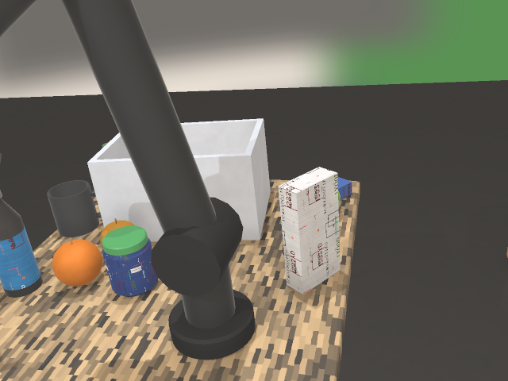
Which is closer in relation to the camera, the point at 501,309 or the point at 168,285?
the point at 168,285

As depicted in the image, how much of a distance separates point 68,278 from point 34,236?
2409 mm

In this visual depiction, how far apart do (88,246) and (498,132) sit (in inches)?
143.49

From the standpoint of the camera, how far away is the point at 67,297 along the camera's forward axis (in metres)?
0.836

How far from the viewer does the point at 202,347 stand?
663 millimetres

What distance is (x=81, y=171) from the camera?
388.2 centimetres

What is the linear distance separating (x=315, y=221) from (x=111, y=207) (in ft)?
1.348

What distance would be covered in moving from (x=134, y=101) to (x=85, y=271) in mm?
385

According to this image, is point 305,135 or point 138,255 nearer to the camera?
point 138,255

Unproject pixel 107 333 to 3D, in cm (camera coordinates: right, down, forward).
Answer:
(-21.6, 21.1, 74.4)

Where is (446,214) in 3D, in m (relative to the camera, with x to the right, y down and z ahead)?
(1.058, 0.133, 2.772)

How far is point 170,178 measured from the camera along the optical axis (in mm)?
592

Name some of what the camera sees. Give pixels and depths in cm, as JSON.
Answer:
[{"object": "mug", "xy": [74, 208], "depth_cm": 99.5}]

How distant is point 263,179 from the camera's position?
1.018 metres

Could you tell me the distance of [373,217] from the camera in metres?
2.827

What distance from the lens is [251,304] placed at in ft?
2.366

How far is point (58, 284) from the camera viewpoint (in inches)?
34.36

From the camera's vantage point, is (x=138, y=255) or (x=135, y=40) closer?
(x=135, y=40)
